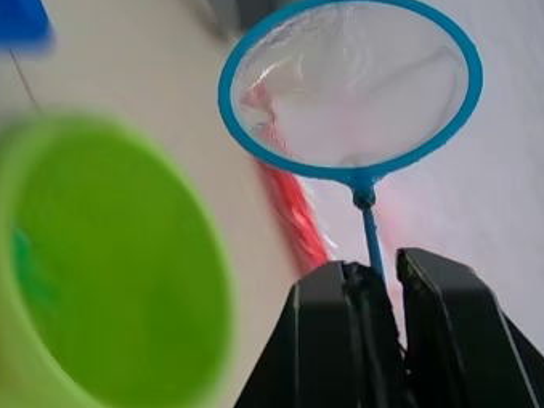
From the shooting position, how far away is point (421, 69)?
17.6 centimetres

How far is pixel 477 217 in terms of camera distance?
677 millimetres

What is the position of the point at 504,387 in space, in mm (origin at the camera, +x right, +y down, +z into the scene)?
(23, 18, 60)

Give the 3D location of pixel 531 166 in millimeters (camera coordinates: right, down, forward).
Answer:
(272, -40, 644)

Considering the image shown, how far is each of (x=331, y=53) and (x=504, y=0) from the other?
0.514 meters

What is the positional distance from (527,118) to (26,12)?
52.0 cm

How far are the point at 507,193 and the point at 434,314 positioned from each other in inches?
25.05

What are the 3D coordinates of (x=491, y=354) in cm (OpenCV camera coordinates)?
(2.3, 1.6, 6.3)

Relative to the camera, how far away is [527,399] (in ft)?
0.194

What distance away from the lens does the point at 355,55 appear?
0.602 ft

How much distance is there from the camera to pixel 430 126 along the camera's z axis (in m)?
0.168

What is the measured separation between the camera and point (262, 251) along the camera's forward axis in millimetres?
479

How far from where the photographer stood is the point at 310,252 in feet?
1.728

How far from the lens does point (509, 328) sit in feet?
0.224

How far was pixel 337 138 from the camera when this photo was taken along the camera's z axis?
0.562 feet

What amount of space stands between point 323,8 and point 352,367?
0.147 meters
